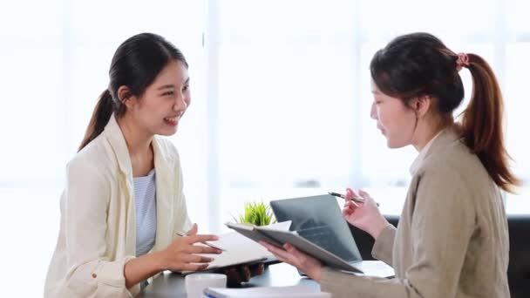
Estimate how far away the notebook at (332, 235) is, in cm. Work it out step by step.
Opposite edges: (270, 202), (393, 273)
True span ≈ 41.7 cm
Span in pixels = √((393 - 270)² + (273 - 202)²) = 142 px
Focal length ≈ 1370 px
Depth = focal length · true span / span in pixels = 1370 · 41.7 / 142 = 402.3 cm
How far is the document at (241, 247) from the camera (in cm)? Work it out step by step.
Opposite edges: (207, 244), (289, 230)
True span ≈ 24.2 cm
Span in pixels = √((289 - 207)² + (244 - 230)²) = 83 px
Depth = focal length · true span / span in pixels = 1370 · 24.2 / 83 = 399.4 cm
